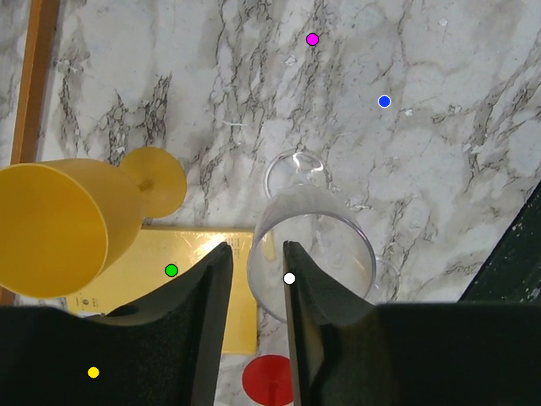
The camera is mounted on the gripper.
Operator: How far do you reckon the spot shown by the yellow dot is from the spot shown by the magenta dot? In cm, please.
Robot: The spot shown by the yellow dot and the spot shown by the magenta dot sit about 32.4 cm from each other.
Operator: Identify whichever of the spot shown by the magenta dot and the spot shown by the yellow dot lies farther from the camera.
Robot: When the spot shown by the magenta dot and the spot shown by the yellow dot are compared by camera distance, the farther is the spot shown by the magenta dot.
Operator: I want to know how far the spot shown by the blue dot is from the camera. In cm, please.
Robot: In this image, the depth of the spot shown by the blue dot is roughly 31.6 cm.
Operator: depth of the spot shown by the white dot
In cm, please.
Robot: The estimated depth of the spot shown by the white dot from the camera is 10.6 cm.
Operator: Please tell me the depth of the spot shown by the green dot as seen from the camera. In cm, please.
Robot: The spot shown by the green dot lies at roughly 35.4 cm from the camera.
